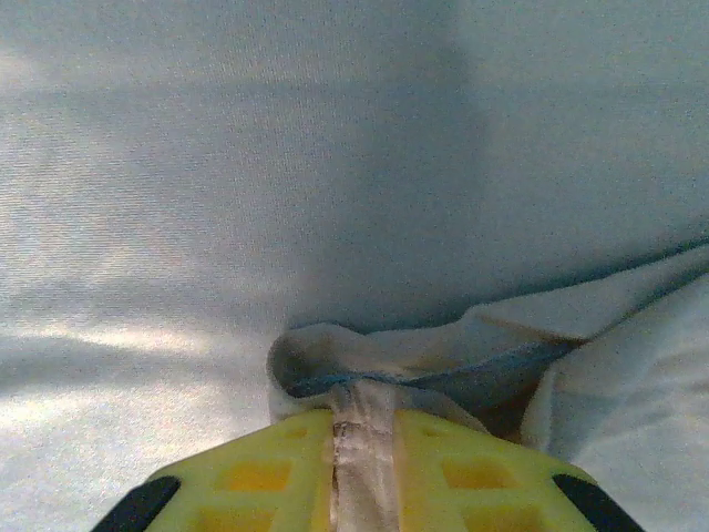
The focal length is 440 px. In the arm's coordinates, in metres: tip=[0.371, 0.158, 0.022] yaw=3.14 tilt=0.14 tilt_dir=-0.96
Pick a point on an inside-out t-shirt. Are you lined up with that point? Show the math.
Inside-out t-shirt: at (638, 382)
Going straight down, the gripper lands at: (362, 431)
Error right in the picture ≈ 0.058 m
Error up in the picture ≈ 0.010 m
Picture right, in the arm's axes = (cos(yaw), sin(yaw)) = (cos(3.14), sin(3.14)) = (-1.000, 0.002)
Picture up, in the arm's axes = (-sin(yaw), cos(yaw)) = (-0.002, -1.000)
Move = error right × picture right + error up × picture up = 0.058 × (-1.000, 0.002) + 0.010 × (-0.002, -1.000) = (-0.058, -0.010) m
Goal = tip + move = (0.371, 0.158) + (-0.058, -0.010) = (0.313, 0.148) m
Length of the move = √((-0.058)² + (-0.010)²) = 0.059 m
Lined up (within 0.02 m)? 0.059 ≥ 0.02, so no
